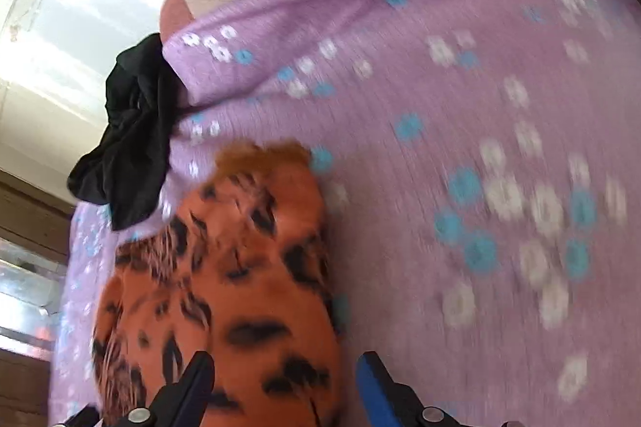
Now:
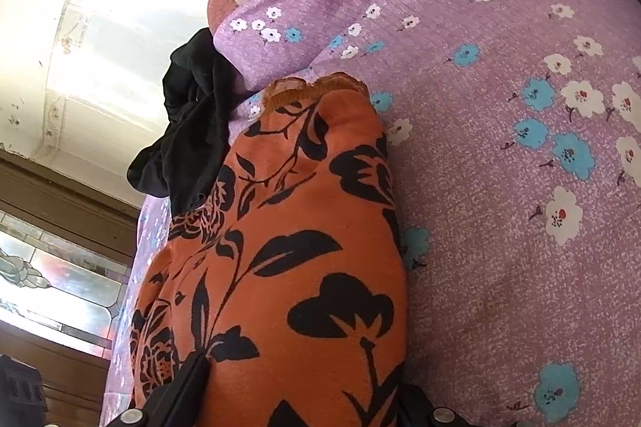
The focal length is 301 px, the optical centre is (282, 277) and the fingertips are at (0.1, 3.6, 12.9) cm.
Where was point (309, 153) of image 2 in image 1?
[259, 227]
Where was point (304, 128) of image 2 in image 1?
[256, 205]
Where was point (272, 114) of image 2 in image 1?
[226, 182]
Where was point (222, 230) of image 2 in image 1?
[176, 278]
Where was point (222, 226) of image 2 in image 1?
[175, 273]
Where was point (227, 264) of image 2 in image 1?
[197, 331]
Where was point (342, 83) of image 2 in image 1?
[292, 153]
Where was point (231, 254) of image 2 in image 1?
[201, 324]
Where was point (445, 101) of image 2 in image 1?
[379, 177]
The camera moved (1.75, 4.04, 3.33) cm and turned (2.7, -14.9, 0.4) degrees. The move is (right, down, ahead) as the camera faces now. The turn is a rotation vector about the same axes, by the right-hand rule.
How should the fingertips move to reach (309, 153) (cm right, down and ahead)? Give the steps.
Same point in image 1: (259, 227)
Lens distortion: too large to triangulate
Estimated depth ~ 14.2 cm
Right of the camera ~ 1.4 cm
Down from the camera ~ -6.2 cm
Offset = (right, down, depth) - fingertips = (1.4, -6.2, 14.2) - (0.1, 3.6, 12.9) = (1.3, -9.8, 1.3) cm
Is that point where the fingertips would close? no
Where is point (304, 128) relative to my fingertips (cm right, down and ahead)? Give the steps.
Same point in image 1: (256, 205)
Lens distortion: too large to triangulate
Estimated depth ~ 14.1 cm
Right of the camera ~ 1.1 cm
Down from the camera ~ -7.6 cm
Offset = (right, down, depth) - fingertips = (1.1, -7.6, 14.1) - (0.1, 3.6, 12.9) = (1.0, -11.2, 1.2) cm
Is that point where the fingertips would close? no
